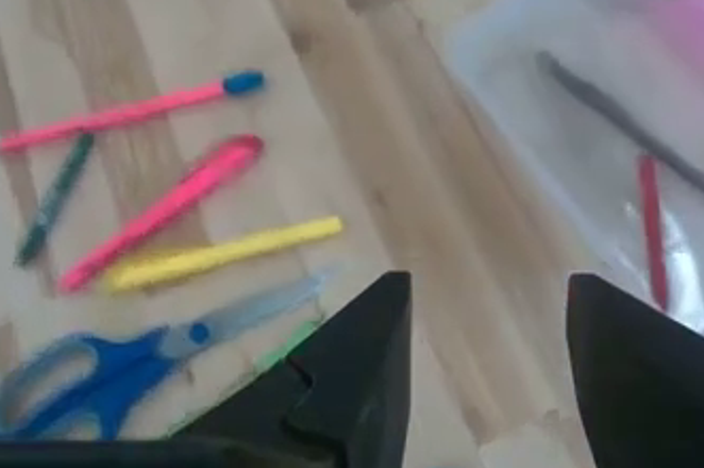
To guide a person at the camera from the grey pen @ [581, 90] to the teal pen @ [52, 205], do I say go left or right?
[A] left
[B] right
A
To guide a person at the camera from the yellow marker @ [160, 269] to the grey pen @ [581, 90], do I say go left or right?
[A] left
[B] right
B
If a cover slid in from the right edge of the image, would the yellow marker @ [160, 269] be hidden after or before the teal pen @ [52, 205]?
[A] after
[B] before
B
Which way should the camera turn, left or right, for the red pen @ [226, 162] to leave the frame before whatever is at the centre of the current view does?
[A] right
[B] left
A
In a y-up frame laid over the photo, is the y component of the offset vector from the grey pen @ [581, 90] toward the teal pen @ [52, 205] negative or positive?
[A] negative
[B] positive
A
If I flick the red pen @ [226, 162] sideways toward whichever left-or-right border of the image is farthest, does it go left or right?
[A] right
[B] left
A
